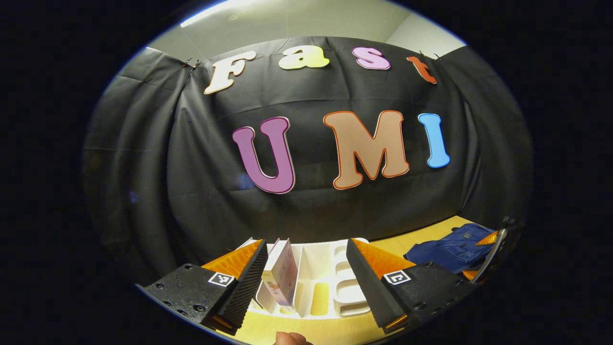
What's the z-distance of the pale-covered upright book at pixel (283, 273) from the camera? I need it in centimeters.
About 26.3 centimeters from the camera.

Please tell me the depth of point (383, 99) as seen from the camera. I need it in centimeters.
53.1 centimeters or so.

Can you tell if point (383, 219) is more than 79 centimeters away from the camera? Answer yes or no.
no

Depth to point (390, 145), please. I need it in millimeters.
Somewhere near 537 millimeters.

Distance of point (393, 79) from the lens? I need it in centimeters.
The depth is 52.4 centimeters.

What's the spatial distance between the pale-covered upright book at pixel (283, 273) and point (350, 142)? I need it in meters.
I get 0.502 meters.

